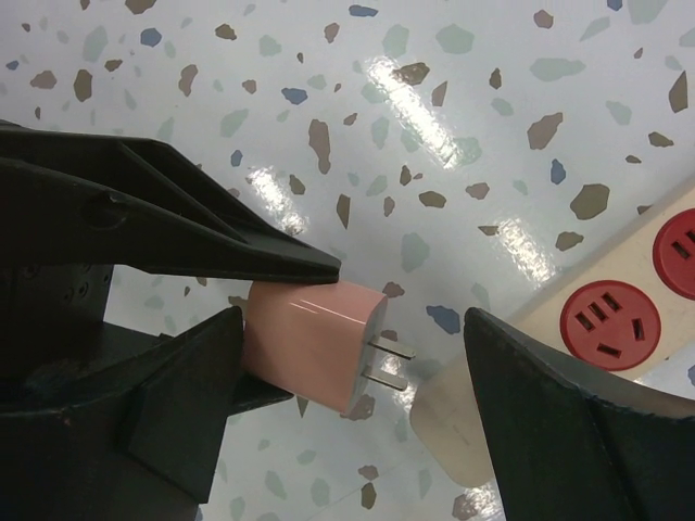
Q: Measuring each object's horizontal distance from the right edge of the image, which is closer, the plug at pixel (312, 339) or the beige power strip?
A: the beige power strip
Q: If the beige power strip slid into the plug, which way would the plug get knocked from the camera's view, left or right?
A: left
